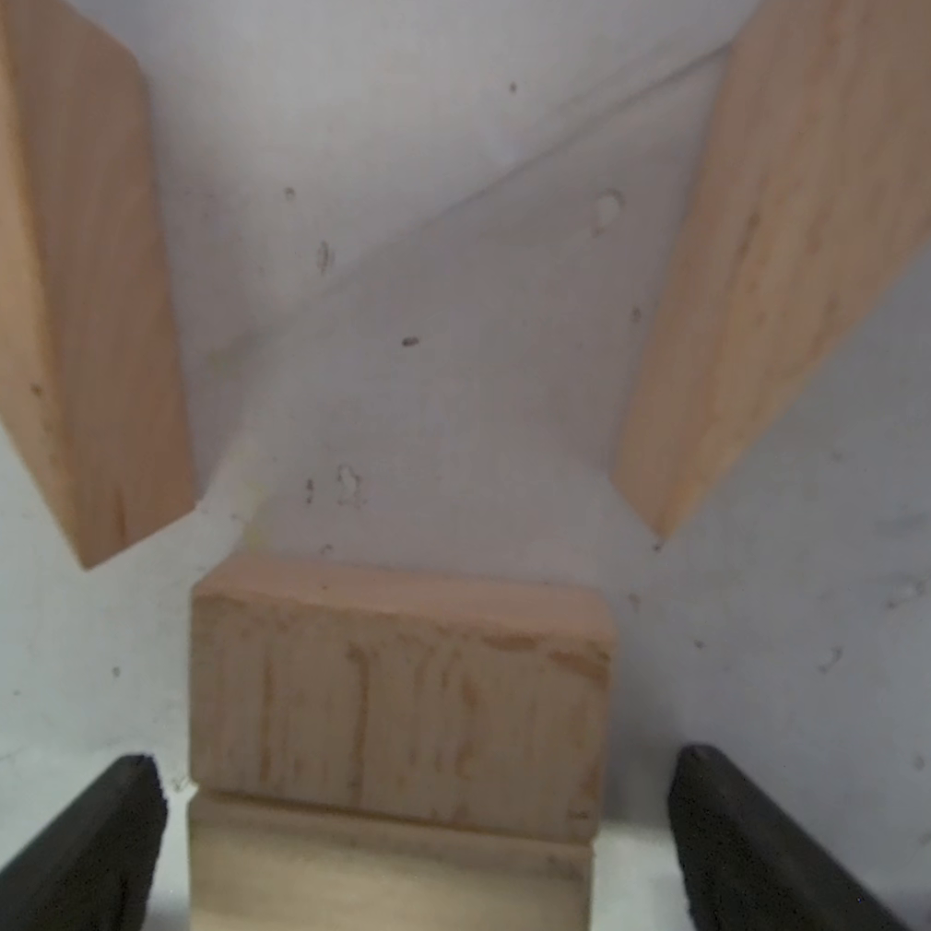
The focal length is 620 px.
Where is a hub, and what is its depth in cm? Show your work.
Location: (396, 696)
Edge pixels: (190, 673), (607, 720)
Apparent size = sqrt((607 - 190)^2 + (720 - 673)^2) = 420 px
Actual size: about 5.9 cm
Depth = focal length * actual size / apparent size = 620 * 5.9 / 420 = 8.7 cm
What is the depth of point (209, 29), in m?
0.092
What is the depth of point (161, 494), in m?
0.091
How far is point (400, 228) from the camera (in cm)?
9.3
